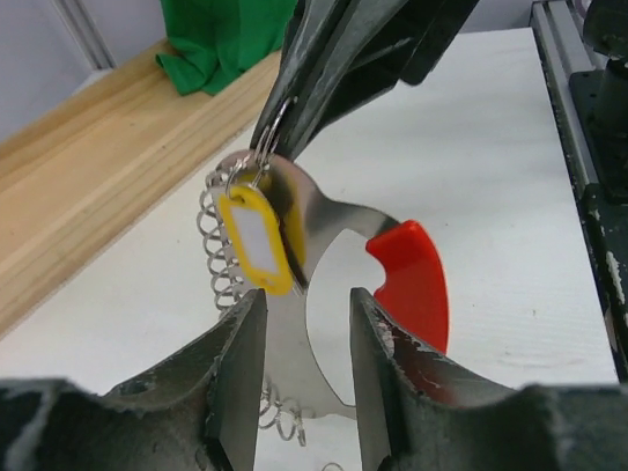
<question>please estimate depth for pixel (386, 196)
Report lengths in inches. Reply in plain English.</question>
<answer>From the viewpoint of this photo, pixel (386, 196) is 17.0 inches away.</answer>
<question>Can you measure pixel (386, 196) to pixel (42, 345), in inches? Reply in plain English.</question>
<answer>distance from pixel (386, 196) to pixel (42, 345) is roughly 13.2 inches</answer>
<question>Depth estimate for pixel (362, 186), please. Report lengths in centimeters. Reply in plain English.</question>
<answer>In this image, the depth of pixel (362, 186) is roughly 44.6 centimeters.</answer>
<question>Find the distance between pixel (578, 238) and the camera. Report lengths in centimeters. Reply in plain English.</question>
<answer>The depth of pixel (578, 238) is 35.6 centimeters.</answer>
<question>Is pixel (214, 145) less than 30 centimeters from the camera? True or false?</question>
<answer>false</answer>
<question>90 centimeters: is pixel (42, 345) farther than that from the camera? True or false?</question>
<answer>false</answer>
